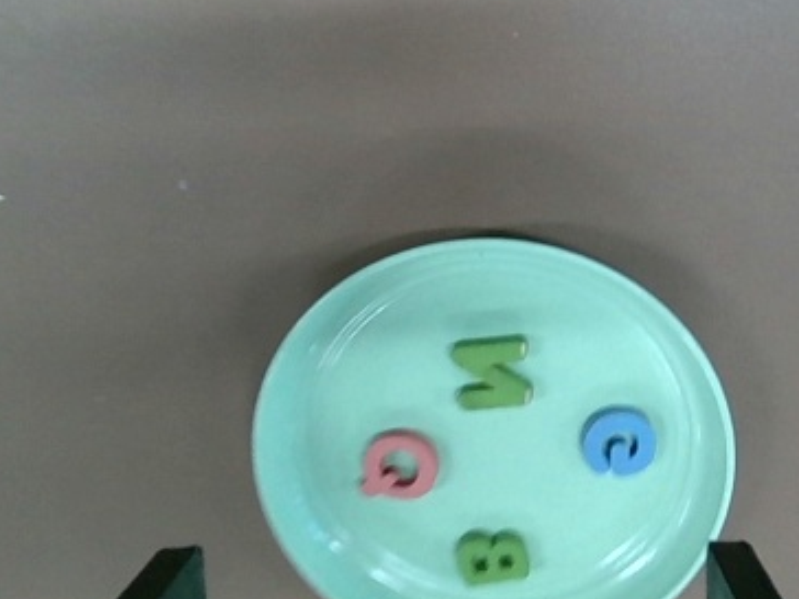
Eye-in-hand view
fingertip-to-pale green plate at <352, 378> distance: 0.208m
